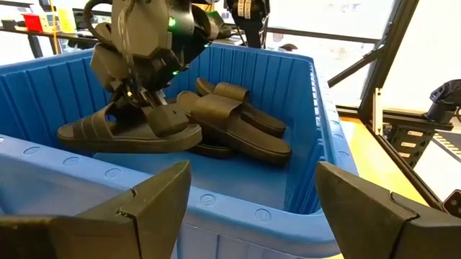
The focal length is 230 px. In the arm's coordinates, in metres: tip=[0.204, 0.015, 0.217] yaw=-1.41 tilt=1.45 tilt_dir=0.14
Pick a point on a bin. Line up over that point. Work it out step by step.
Bin: pixel (255, 219)
Spot straight below the gripper: (246, 216)
Offset right in the image ≈ 0.005 m
Offset up in the image ≈ -0.001 m
Image right, in the arm's axes = (cos(yaw), sin(yaw)) = (cos(-1.41), sin(-1.41)) = (0.160, -0.987)
Image up, in the arm's axes = (-sin(yaw), cos(yaw)) = (0.987, 0.160)
Move = offset right × image right + offset up × image up = 0.005 × (0.160, -0.987) + (-0.001) × (0.987, 0.160) = (0.000, -0.005) m
New position = tip + move = (0.204, 0.015) + (0.000, -0.005) = (0.204, 0.010) m
Distance to move = √(0.000² + (-0.005)²) = 0.005 m
Lined up before the move (within 0.02 m)? 0.005 < 0.02, so yes
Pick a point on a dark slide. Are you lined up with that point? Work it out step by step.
Dark slide: pixel (213, 111)
Spot straight below the gripper: (246, 216)
Offset right in the image ≈ -0.037 m
Offset up in the image ≈ 0.346 m
Image right, in the arm's axes = (cos(yaw), sin(yaw)) = (cos(-1.41), sin(-1.41)) = (0.160, -0.987)
Image up, in the arm's axes = (-sin(yaw), cos(yaw)) = (0.987, 0.160)
Move = offset right × image right + offset up × image up = -0.037 × (0.160, -0.987) + 0.346 × (0.987, 0.160) = (0.336, 0.092) m
New position = tip + move = (0.204, 0.015) + (0.336, 0.092) = (0.540, 0.107) m
Distance to move = √(0.336² + 0.092²) = 0.348 m
Lined up (within 0.02 m)? 0.348 ≥ 0.02, so no
